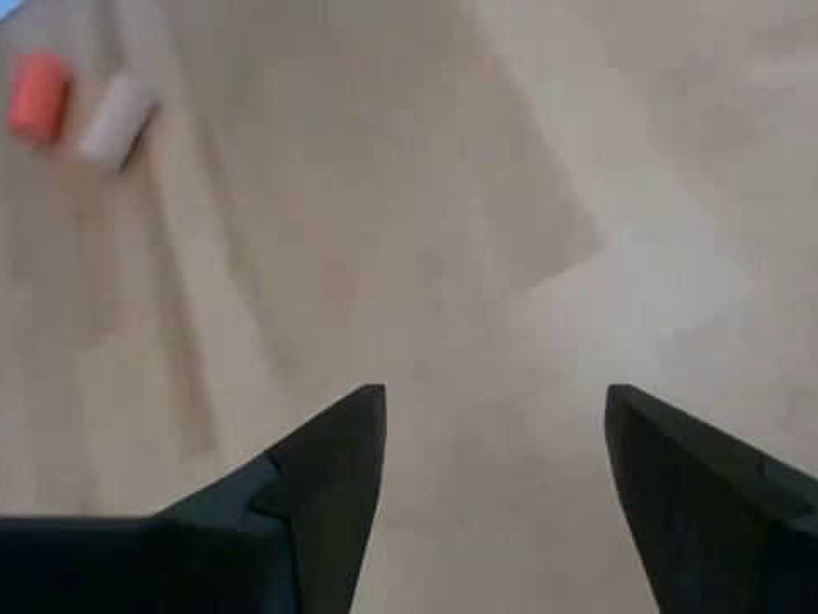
- If you measured the tan cylinder at (121, 116) with a tape, what would you get along its longest side?
- ~6.1 centimeters
- distance from camera to the tan cylinder at (121, 116)?
- ~36.7 centimeters
- How long would the orange cylinder at (38, 103) be if I held it up to a ruler?
- ~6.8 centimeters
